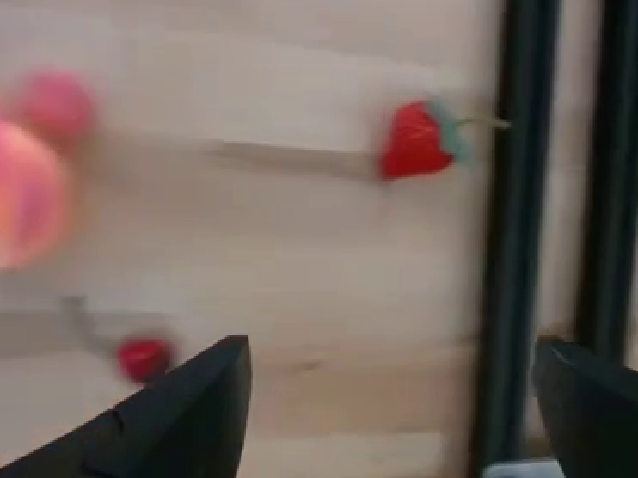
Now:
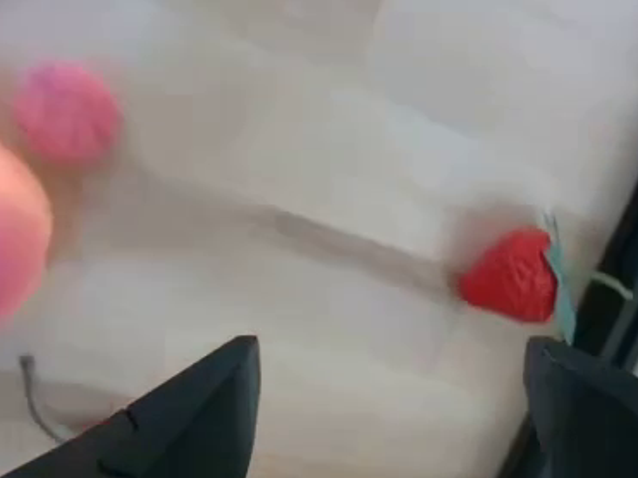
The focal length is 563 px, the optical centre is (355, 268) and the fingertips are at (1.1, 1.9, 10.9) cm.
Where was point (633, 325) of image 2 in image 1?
[529, 160]
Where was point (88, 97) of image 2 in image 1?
[73, 85]
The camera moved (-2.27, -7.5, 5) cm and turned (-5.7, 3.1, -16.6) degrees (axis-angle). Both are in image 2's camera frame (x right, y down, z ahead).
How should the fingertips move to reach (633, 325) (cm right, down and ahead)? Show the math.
In image 1: (529, 160)
Lens distortion: small
Corrected for the turn = (529, 160) rotated by (5.7, -3.1, 16.6) degrees = (531, 154)
Parallax in y = 154 - 325 = -171 px
Pixels from centre = 154 - 268 = -114 px
Depth = (focal length × move down - pixels from centre × move ahead) / parallax = (563 × (-7.5) - (-114) × 5) / (-171) = (-4222.5 - (-570)) / (-171) = -3652.5 / (-171) = 21.4 cm
Right of the camera = (x - centre x) × depth / focal length = (633 - 355) × 21.4 / 563 = 10.6 cm
Down from the camera = (y - centre y) × depth / focal length = (325 - 268) × 21.4 / 563 = 2.2 cm
Offset = (right, down, depth) - fingertips = (10.6, 2.2, 21.4) - (1.1, 1.9, 10.9) = (9.5, 0.3, 10.5) cm
Between the fingers? no
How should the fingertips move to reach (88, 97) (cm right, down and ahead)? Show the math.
In image 1: (73, 85)
Lens distortion: small
Corrected for the turn = (73, 85) rotated by (5.7, -3.1, 16.6) degrees = (98, -69)
Parallax in y = -69 - 97 = -166 px
Pixels from centre = -69 - 268 = -337 px
Depth = (focal length × move down - pixels from centre × move ahead) / parallax = (563 × (-7.5) - (-337) × 5) / (-166) = (-4222.5 - (-1685)) / (-166) = -2537.5 / (-166) = 15.3 cm
Right of the camera = (x - centre x) × depth / focal length = (88 - 355) × 15.3 / 563 = -7.3 cm
Down from the camera = (y - centre y) × depth / focal length = (97 - 268) × 15.3 / 563 = -4.6 cm
Offset = (right, down, depth) - fingertips = (-7.3, -4.6, 15.3) - (1.1, 1.9, 10.9) = (-8.4, -6.5, 4.4) cm
Between the fingers? no
